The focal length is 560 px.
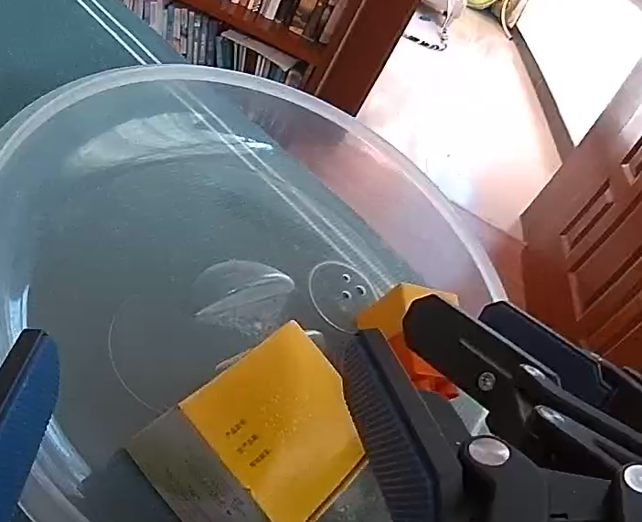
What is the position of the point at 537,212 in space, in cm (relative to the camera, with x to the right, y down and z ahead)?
(77.5, -15.0, 189.3)

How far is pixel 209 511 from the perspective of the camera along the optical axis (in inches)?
5.44

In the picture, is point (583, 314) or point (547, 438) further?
point (583, 314)

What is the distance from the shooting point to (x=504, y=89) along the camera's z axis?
3.075 meters

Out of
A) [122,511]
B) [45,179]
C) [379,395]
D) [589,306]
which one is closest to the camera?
[379,395]

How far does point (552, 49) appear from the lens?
3586 mm

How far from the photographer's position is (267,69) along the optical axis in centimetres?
140.6

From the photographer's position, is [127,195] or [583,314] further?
[583,314]

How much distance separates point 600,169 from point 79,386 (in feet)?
5.627

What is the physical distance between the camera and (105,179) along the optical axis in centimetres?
20.9

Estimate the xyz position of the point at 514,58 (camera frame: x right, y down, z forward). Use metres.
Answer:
(1.447, -1.384, 3.699)

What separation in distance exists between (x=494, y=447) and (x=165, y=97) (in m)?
0.198

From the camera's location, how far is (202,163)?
9.99 inches

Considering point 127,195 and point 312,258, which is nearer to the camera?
point 127,195

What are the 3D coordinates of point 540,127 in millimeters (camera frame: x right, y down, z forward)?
(1265, -699, 2942)

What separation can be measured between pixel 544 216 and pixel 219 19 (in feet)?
4.019

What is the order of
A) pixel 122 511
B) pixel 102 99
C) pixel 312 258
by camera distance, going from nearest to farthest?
pixel 122 511 → pixel 102 99 → pixel 312 258

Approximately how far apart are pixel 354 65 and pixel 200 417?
4.912 feet

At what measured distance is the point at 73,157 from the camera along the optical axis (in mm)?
188

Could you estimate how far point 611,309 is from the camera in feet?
4.024

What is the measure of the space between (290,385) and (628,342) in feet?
4.008

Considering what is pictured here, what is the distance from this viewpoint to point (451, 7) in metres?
3.052

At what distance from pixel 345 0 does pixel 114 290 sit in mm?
1250
